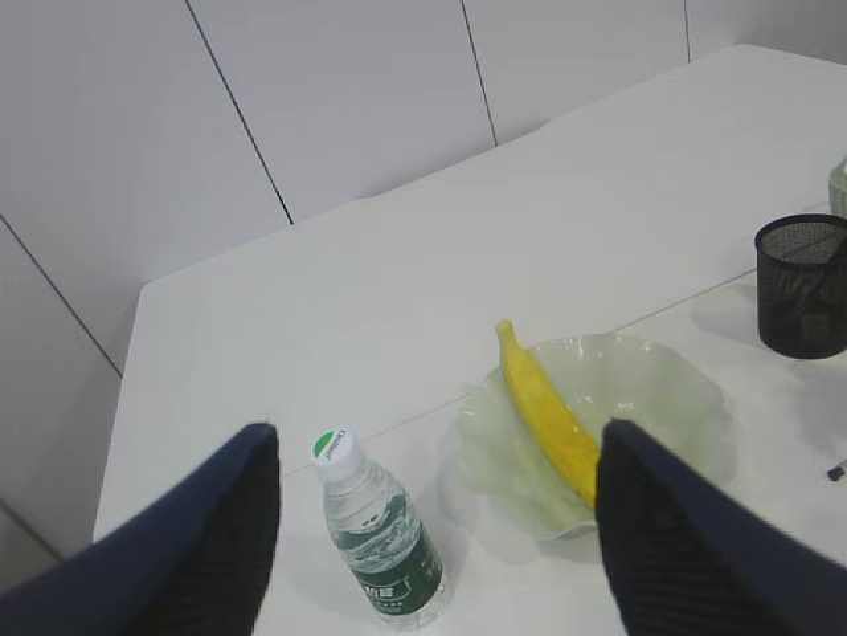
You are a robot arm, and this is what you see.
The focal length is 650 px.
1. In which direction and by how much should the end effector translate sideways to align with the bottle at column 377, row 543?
left 3.5 cm
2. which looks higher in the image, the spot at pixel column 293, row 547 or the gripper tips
the gripper tips
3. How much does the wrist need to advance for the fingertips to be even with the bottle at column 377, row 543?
24.1 cm
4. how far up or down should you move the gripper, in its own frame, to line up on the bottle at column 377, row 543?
down 23.2 cm
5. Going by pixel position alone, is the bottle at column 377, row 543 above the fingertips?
no
